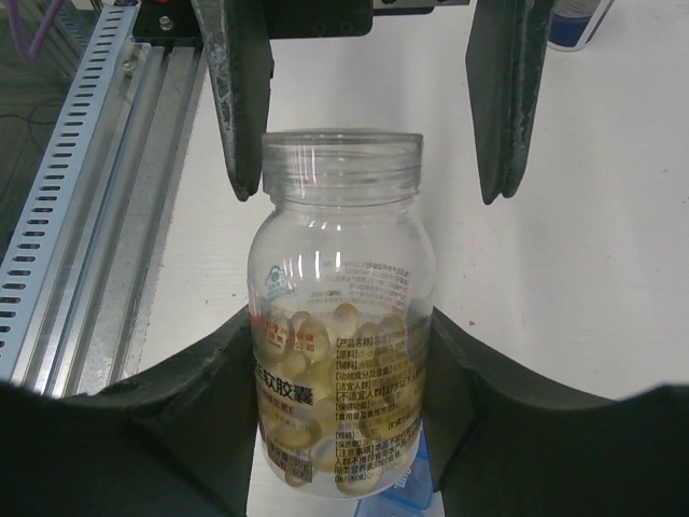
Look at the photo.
Query: Tell me how far into the scene pixel 449,238 sits, measured from the camera.
Result: about 12.5 in
Query: Looking at this photo, what's the depth of pixel 619,113?
Result: about 14.1 in
Query: Given pixel 590,208 and pixel 447,467, return the one closer to the camera.
Result: pixel 447,467
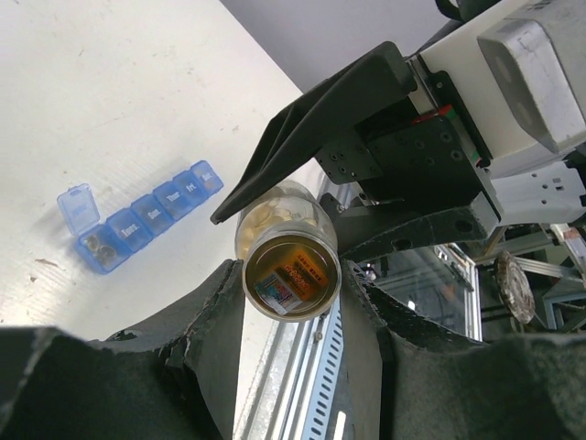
Query: Tell me how far into the scene pixel 38,104 sits, measured from the camera.
Result: about 12.9 in
Query: Looking at this photo, what's the depth of pixel 279,215?
Result: about 6.5 in
Query: Given pixel 440,344 and pixel 341,15, return the one closer to the camera.
Result: pixel 440,344
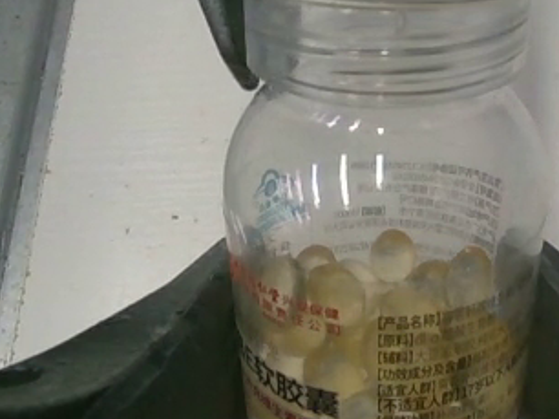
Query: Tell me how far into the scene pixel 154,110 sits, measured from the camera.
Result: about 12.9 in
Query: Looking at this photo, what's the depth of pixel 433,161?
Result: about 3.6 in
Query: Given pixel 457,200 and pixel 165,61, return the one closer to the camera.
Result: pixel 457,200
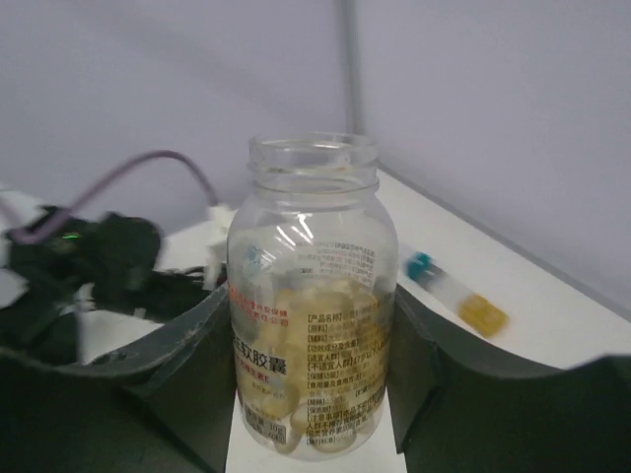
Query: Tell me how far into the scene pixel 363,429 sits, measured from the camera.
Result: about 4.5 in
Query: Looking at this photo, what's the depth of pixel 298,236?
Result: about 3.7 in
Query: Given pixel 37,24 and pixel 213,130, return the one closer to the camera.
Result: pixel 37,24
